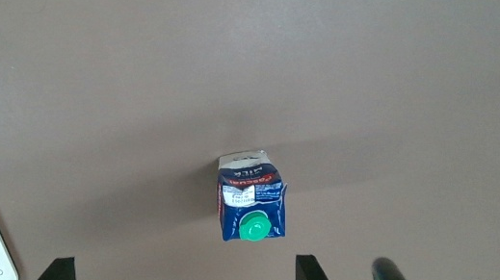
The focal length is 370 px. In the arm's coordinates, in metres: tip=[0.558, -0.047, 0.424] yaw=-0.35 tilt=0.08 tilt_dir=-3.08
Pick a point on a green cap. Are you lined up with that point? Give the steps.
Green cap: at (256, 225)
Where the gripper would land: (220, 124)
Offset right in the image ≈ 0.044 m
Offset up in the image ≈ -0.081 m
Image right, in the arm's axes = (cos(yaw), sin(yaw)) = (cos(-0.35), sin(-0.35)) = (0.939, -0.343)
Image up, in the arm's axes = (-sin(yaw), cos(yaw)) = (0.343, 0.939)
Move = offset right · image right + offset up · image up = 0.044 · (0.939, -0.343) + (-0.081) · (0.343, 0.939) = (0.014, -0.091) m
Goal = tip + move = (0.558, -0.047) + (0.014, -0.091) = (0.572, -0.138) m
Distance to move = √(0.014² + (-0.091)²) = 0.092 m
Lined up (within 0.02 m)? 0.092 ≥ 0.02, so no
